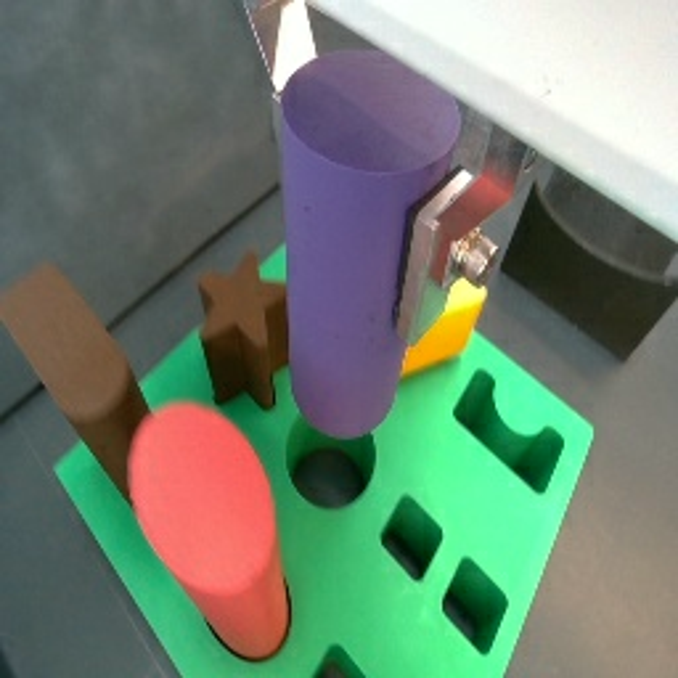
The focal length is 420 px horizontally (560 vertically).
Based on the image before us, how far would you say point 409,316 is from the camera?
14.2 centimetres

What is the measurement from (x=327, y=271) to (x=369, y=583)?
0.133m

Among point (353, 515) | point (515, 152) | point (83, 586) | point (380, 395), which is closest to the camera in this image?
point (515, 152)

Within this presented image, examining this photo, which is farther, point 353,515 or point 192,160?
point 192,160

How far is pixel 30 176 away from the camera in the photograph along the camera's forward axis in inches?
11.72

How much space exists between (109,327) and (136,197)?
83 millimetres

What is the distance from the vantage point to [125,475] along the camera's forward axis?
16.3 cm

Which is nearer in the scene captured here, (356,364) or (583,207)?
(356,364)

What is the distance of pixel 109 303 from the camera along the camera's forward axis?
0.330m

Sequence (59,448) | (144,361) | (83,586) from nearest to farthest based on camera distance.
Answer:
(83,586) < (59,448) < (144,361)

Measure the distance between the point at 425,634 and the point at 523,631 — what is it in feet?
0.291

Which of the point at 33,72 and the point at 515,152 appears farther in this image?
the point at 33,72

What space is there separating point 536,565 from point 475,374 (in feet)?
0.309

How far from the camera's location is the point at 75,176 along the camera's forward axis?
314 mm

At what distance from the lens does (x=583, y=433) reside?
25.6 centimetres

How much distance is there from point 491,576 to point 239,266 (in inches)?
7.30

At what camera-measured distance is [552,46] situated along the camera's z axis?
6.3 centimetres

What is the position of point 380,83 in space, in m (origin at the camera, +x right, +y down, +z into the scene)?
(0.016, -0.063, 0.133)

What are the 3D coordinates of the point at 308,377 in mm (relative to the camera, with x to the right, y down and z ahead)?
(-10, 11, 179)

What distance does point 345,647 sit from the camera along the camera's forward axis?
196mm

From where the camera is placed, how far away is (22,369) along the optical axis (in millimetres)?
297

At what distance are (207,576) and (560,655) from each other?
233 mm

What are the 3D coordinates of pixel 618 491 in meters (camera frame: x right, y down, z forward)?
(0.205, 0.080, 0.293)
